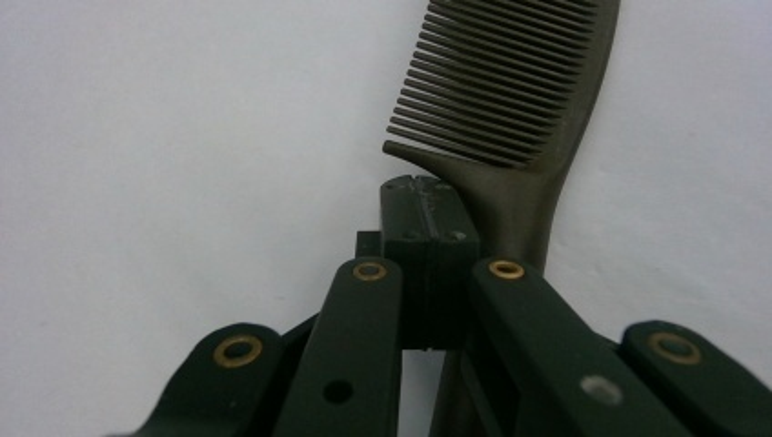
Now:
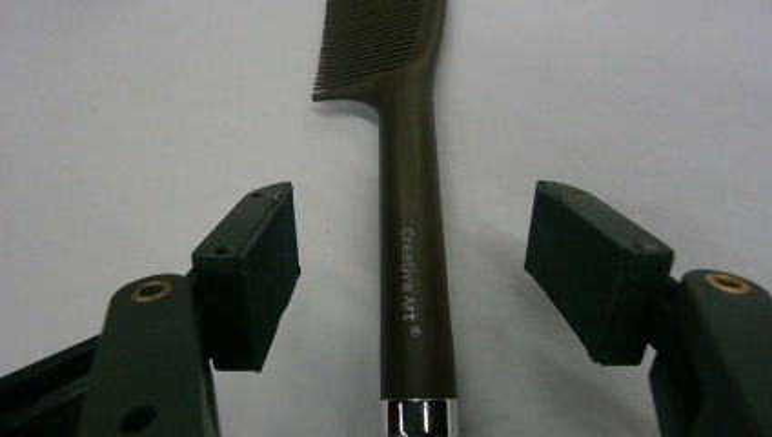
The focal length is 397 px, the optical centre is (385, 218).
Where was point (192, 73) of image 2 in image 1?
[336, 41]
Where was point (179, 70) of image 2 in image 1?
[318, 30]
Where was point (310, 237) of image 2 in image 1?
hidden
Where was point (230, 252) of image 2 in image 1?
on the gripper
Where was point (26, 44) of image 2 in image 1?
out of view
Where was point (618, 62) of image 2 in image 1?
out of view
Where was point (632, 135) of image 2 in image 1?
out of view
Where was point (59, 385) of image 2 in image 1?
on the gripper
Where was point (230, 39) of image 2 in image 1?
out of view
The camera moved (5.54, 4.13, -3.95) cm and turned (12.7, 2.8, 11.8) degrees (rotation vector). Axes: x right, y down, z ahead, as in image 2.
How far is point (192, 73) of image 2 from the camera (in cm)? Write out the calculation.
In image 1: (336, 41)
Lens distortion: small
Without the rotation = (336, 41) rotated by (-12.7, -2.8, -11.8) degrees = (296, 151)
Parallax in x = 296 - 192 = 104 px
Pixels from centre = 296 - 385 = -89 px
Depth = (focal length * move right - pixels from centre * move ahead) / parallax = (397 * 5.54 - (-89) * (-3.95)) / 104 = (2199.38 - 351.55) / 104 = 1847.83 / 104 = 17.8 cm
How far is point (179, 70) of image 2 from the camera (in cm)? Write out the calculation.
In image 1: (318, 30)
Lens distortion: small
Without the rotation = (318, 30) rotated by (-12.7, -2.8, -11.8) degrees = (277, 145)
Parallax in x = 277 - 179 = 98 px
Pixels from centre = 277 - 385 = -108 px
Depth = (focal length * move right - pixels from centre * move ahead) / parallax = (397 * 5.54 - (-108) * (-3.95)) / 98 = (2199.38 - 426.6) / 98 = 1772.78 / 98 = 18.1 cm
